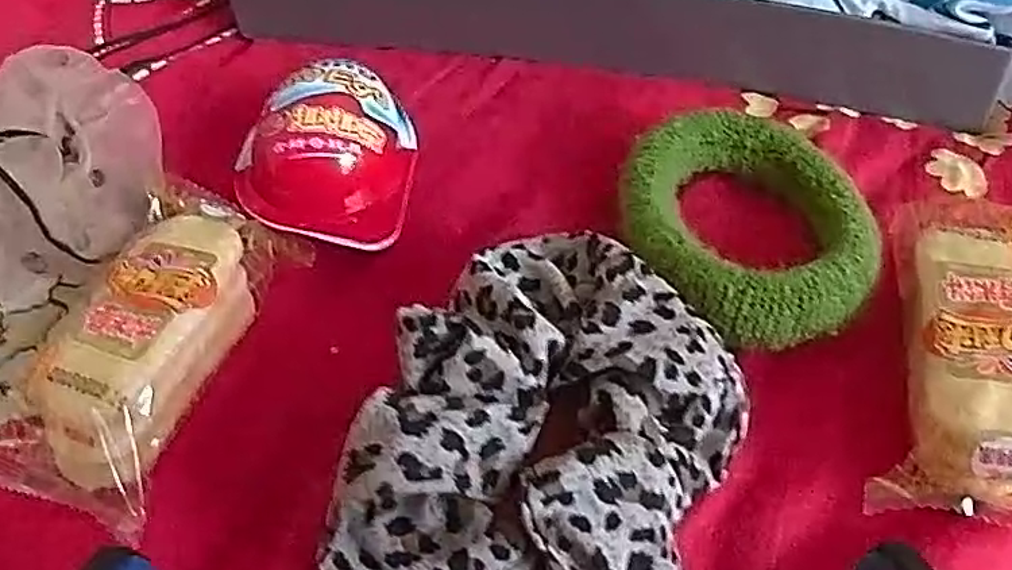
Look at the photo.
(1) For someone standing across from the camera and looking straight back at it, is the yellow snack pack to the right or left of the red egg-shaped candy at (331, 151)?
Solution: Right
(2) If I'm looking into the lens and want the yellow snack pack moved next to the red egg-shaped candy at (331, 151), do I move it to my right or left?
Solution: Left
